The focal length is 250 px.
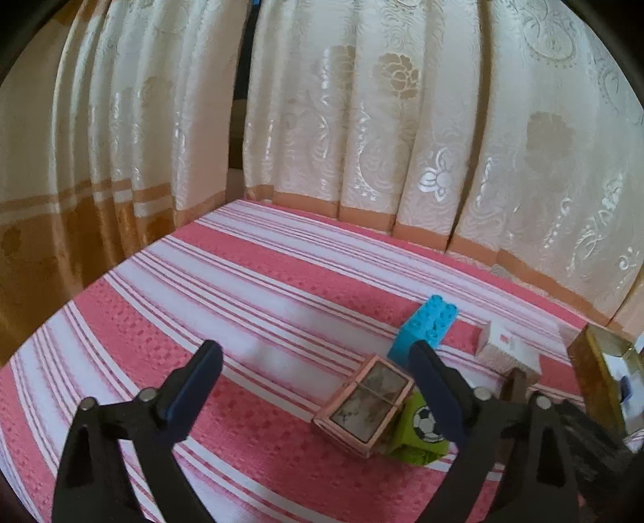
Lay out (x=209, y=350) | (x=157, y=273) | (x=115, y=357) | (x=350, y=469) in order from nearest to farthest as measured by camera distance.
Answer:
1. (x=209, y=350)
2. (x=350, y=469)
3. (x=115, y=357)
4. (x=157, y=273)

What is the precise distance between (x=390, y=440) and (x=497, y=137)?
1.196ft

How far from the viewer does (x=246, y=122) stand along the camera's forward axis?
1.201 feet

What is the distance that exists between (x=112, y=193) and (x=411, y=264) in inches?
31.36

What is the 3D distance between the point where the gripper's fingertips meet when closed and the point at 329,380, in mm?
60

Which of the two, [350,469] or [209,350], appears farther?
[350,469]

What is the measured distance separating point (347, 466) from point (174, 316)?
7.39 inches

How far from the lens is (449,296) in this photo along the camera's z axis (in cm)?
27.6

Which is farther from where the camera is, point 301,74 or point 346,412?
point 301,74

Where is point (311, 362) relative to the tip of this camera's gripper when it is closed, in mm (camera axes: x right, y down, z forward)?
(-3, 33, 52)

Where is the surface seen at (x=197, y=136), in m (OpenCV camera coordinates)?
(-0.173, -0.204, 0.291)

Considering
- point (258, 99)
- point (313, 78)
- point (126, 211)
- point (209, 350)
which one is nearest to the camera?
point (209, 350)

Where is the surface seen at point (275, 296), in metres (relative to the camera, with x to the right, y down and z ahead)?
(-0.039, 0.021, 0.240)

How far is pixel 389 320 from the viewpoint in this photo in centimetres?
23.1

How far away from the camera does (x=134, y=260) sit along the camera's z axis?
256 millimetres

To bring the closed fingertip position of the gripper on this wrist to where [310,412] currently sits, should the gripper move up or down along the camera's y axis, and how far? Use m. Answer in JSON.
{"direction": "down", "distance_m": 0.058}

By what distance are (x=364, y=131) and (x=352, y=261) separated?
0.197 m

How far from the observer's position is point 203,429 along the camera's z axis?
124 millimetres

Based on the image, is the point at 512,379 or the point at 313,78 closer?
the point at 512,379

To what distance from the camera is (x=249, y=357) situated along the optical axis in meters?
0.178

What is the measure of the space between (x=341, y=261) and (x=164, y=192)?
45.1cm

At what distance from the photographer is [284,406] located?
0.490 ft

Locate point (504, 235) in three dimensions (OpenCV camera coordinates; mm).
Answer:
(325, -67, 325)

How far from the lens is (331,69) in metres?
0.268

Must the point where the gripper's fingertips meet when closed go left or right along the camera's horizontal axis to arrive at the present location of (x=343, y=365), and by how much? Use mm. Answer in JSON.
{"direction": "right", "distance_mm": 22}

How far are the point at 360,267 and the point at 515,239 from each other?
0.956ft

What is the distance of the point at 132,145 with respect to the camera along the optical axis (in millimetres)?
369
